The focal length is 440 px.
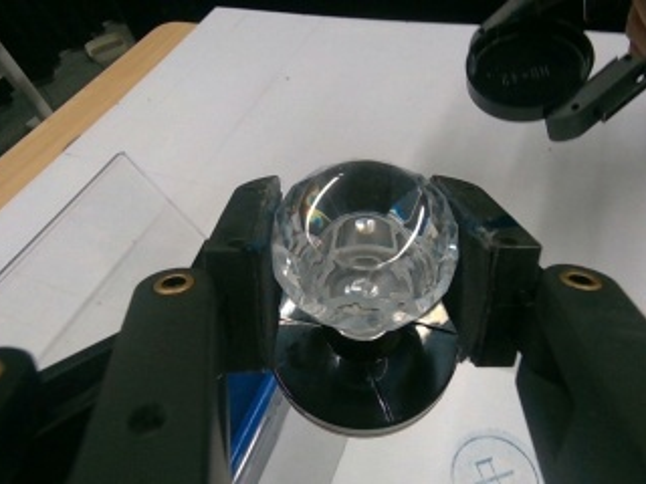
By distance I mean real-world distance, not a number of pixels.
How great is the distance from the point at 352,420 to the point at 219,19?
1.834 ft

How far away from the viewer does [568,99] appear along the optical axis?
18.4cm

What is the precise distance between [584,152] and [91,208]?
0.33m

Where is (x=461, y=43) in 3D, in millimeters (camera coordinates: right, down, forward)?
(138, -199, 434)

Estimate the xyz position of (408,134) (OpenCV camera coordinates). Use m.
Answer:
(0.071, -0.089, 0.361)

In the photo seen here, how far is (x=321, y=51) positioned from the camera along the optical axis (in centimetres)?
46.2

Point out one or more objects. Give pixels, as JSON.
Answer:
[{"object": "crystal-headed stamp", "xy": [364, 251]}]

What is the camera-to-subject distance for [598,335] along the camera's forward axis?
6.2 centimetres

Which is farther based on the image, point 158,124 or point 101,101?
point 101,101

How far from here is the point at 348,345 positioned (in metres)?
0.10

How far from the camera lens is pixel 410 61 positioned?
0.43 metres

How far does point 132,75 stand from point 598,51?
0.49 m

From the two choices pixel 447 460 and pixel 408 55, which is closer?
pixel 447 460

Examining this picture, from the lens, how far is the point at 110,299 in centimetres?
30.0

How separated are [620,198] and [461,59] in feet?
0.68

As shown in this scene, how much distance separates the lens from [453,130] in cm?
35.7

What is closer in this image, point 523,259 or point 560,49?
point 523,259

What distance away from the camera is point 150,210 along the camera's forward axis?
0.885 feet
